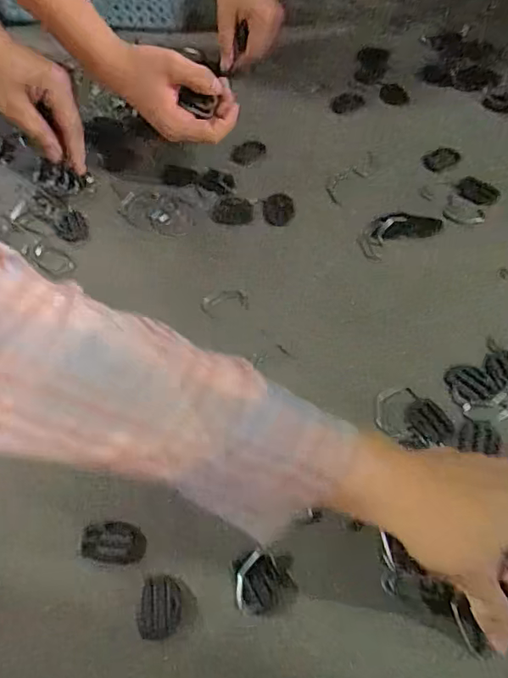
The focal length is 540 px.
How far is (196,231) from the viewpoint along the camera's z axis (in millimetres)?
477

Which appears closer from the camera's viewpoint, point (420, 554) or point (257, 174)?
point (420, 554)

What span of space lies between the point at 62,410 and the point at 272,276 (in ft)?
0.904

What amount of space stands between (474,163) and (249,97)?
234mm

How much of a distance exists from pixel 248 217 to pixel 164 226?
7.5 centimetres

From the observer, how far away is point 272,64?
59.4cm

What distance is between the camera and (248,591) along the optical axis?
0.326 m

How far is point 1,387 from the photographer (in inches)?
7.44

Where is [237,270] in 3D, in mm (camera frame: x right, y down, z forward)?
(-14, -58, 453)

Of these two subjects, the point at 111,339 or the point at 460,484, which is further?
the point at 460,484

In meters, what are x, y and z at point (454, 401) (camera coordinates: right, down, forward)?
(0.141, 0.044, 0.386)

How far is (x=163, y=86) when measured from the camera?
1.451ft

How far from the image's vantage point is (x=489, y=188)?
49.0 cm

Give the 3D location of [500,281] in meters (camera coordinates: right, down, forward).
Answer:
(0.196, -0.046, 0.439)

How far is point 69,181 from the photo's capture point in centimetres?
50.3

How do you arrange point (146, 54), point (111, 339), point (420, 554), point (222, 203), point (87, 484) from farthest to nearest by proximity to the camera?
point (222, 203) > point (146, 54) > point (87, 484) > point (420, 554) > point (111, 339)

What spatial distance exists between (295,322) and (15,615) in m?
0.271

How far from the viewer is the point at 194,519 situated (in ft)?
1.137

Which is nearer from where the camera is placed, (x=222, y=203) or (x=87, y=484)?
(x=87, y=484)

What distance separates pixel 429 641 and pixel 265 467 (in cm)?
17.3

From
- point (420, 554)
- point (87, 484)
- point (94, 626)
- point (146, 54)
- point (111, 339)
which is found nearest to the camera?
point (111, 339)

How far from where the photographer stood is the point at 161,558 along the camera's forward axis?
0.337 m

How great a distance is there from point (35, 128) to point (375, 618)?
46.4cm
